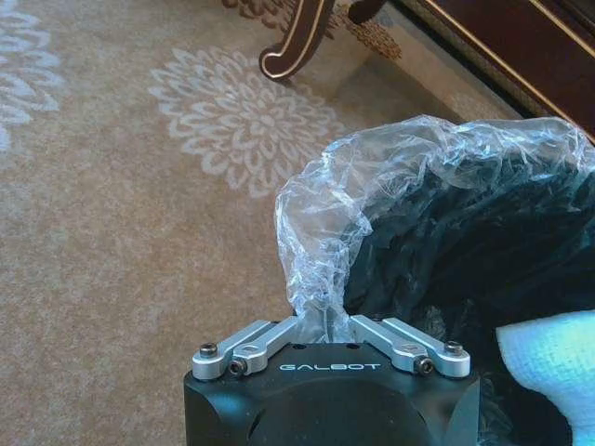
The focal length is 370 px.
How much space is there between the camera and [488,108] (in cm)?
160.4

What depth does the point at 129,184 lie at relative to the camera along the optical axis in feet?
1.73

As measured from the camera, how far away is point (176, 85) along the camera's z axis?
69.1 cm

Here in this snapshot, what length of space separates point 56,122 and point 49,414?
39.2 cm

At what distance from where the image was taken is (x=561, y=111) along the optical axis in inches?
26.54

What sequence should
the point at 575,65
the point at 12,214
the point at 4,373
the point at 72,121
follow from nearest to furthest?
the point at 4,373 < the point at 12,214 < the point at 72,121 < the point at 575,65

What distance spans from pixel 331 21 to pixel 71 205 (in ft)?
3.65

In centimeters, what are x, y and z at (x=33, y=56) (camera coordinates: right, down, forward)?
(-41.6, -26.8, 56.5)

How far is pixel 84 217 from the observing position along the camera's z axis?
0.47 meters

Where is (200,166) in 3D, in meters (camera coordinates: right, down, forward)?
(-0.165, -0.102, 0.610)

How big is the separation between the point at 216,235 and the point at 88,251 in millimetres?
171

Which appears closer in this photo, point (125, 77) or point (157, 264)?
point (157, 264)

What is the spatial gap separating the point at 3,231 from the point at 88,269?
0.10 metres

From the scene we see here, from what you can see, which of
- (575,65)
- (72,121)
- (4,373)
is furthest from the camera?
(575,65)

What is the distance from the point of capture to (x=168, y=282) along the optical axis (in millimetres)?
478

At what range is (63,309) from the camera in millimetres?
402

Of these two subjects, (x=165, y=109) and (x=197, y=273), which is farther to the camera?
(x=165, y=109)

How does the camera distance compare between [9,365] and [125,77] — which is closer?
[9,365]

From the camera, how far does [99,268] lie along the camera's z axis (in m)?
0.45

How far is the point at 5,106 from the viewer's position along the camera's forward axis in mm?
498

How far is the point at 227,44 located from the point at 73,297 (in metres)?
0.68

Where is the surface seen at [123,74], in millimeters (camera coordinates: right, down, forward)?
(-310, -270, 638)

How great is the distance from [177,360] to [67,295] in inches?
5.70
